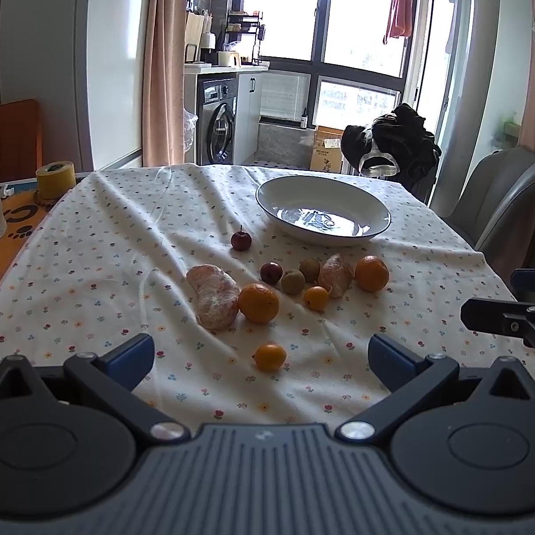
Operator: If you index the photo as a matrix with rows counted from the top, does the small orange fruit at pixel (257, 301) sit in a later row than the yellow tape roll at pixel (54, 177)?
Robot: yes
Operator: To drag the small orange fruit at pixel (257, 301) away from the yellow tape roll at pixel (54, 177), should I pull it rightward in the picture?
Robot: yes
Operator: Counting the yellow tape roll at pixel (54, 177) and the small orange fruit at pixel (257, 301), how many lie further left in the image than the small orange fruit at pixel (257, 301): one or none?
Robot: one
